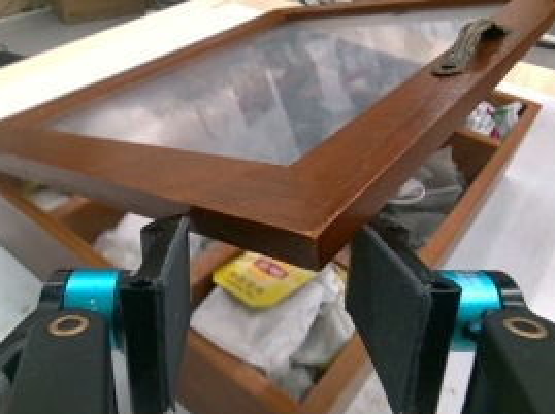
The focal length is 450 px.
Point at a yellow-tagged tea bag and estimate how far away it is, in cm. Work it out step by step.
Position in the image: (263, 281)
Edge pixels: (215, 269), (294, 292)
Apparent size = sqrt((294 - 215)^2 + (292 - 269)^2) = 82 px
Actual size: about 2.9 cm
Distance = focal length * actual size / apparent size = 450 * 2.9 / 82 = 15.9 cm
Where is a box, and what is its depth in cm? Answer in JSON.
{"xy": [248, 410], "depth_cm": 13.6}
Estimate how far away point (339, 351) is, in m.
0.15
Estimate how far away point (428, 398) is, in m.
0.08
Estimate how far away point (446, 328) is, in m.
0.07
